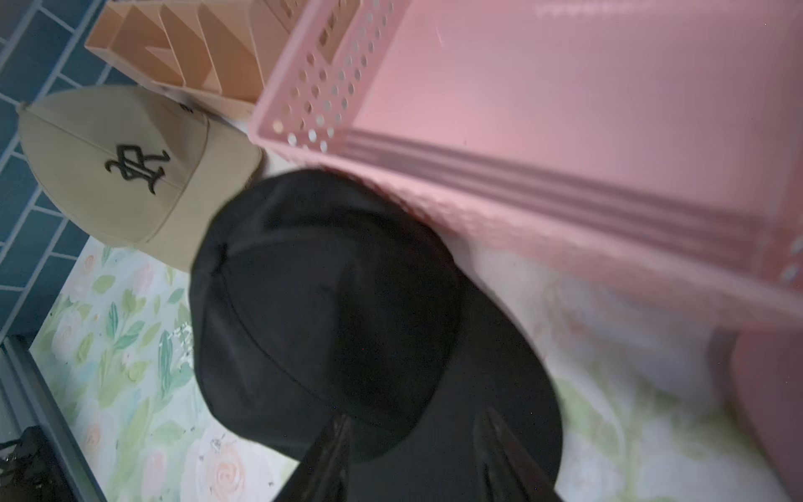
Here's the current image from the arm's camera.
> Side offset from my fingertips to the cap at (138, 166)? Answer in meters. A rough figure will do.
Left by 0.28 meters.
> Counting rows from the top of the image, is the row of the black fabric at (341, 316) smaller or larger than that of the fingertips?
Smaller.
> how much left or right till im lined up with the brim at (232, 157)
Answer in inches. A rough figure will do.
Left by 8 inches.
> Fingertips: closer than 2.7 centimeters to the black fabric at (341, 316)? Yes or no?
No.
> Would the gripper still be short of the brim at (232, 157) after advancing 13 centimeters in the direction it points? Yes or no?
Yes.
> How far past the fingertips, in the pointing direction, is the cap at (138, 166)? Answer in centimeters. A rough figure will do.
24 centimeters.
